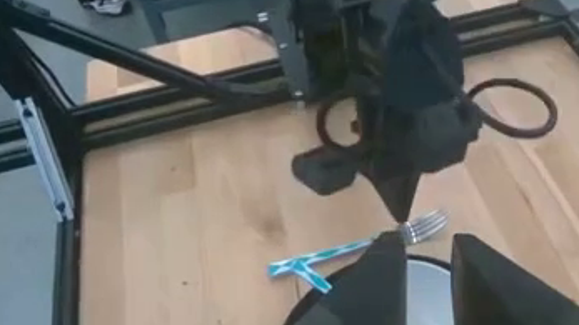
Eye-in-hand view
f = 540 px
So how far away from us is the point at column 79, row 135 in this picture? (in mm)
Somewhere near 787 mm.
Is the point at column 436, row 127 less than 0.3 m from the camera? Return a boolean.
False
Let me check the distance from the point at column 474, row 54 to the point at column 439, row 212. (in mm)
Just about 297 mm.
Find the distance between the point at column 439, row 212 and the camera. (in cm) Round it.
Somewhere near 63 cm.
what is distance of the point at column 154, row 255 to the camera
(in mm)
It's about 664 mm away.
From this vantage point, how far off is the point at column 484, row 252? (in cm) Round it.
About 9 cm.
